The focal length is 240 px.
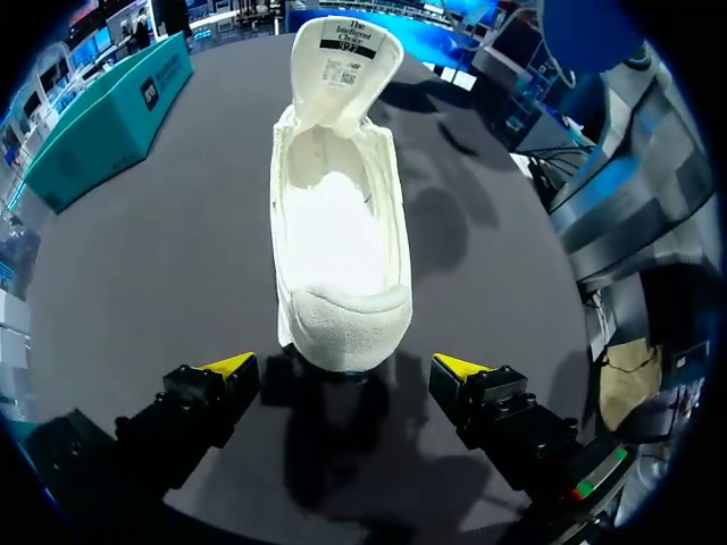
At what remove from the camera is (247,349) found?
178 millimetres

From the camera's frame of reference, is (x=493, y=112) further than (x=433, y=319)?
Yes

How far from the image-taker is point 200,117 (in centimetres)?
26.8

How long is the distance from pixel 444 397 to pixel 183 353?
20.8 cm

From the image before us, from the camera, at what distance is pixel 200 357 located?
16.8 cm

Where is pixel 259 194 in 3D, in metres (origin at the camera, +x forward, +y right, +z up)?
(0.228, -0.101, 0.081)

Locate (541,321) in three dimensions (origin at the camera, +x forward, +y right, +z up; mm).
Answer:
(223, 224, -61)

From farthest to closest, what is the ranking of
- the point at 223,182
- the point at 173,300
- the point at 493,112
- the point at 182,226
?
the point at 493,112
the point at 223,182
the point at 182,226
the point at 173,300

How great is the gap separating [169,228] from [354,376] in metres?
0.242

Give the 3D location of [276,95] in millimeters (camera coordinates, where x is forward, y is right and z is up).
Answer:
(300, -129, 287)

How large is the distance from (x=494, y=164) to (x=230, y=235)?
38.0 cm

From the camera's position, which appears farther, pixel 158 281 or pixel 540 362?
pixel 540 362

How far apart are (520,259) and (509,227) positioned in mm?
45

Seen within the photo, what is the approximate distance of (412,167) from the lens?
271 mm

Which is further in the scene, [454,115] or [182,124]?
[454,115]

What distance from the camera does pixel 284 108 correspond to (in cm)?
28.7

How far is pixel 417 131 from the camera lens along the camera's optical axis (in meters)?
0.302

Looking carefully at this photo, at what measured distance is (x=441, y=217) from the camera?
0.249 metres

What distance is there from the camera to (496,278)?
9.16 inches

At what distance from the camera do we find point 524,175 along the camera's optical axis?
0.314m

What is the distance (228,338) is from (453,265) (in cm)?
22.2

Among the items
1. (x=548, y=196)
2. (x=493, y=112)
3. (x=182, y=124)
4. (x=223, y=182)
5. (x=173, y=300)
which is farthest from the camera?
(x=493, y=112)

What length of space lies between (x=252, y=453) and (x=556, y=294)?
388 millimetres
